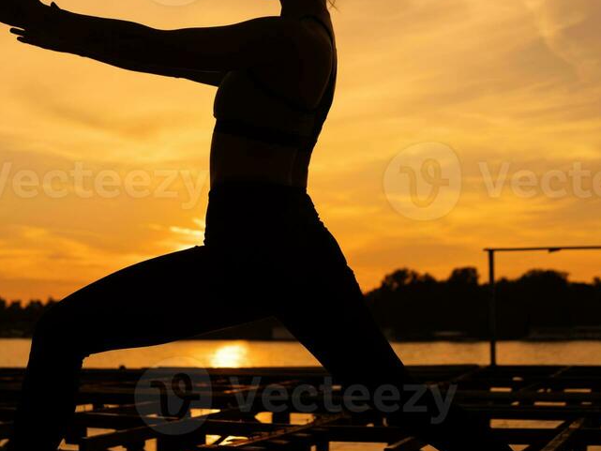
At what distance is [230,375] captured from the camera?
10.9 meters

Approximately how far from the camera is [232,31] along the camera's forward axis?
2327 mm

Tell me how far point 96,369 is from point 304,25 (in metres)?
10.0

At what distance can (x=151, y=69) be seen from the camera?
7.69 feet

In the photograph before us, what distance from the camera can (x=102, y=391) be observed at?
815 centimetres

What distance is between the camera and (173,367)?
10830mm

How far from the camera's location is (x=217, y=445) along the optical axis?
4700mm

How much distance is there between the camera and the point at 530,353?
2429 inches

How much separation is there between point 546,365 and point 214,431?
7109 millimetres

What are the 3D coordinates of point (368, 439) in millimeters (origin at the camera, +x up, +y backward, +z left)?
(-1170, -5300, -365)

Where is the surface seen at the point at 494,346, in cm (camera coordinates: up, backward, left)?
(-136, -1095, -217)

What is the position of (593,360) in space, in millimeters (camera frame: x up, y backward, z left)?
(-6302, -45916, -13684)

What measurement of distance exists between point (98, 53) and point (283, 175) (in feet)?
1.78

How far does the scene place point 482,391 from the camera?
27.7 ft

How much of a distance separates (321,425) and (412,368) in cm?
586

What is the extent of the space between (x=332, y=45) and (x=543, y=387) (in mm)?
7376

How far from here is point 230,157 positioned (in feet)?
7.81

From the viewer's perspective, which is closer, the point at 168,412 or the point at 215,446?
the point at 215,446

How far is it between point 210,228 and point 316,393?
18.1ft
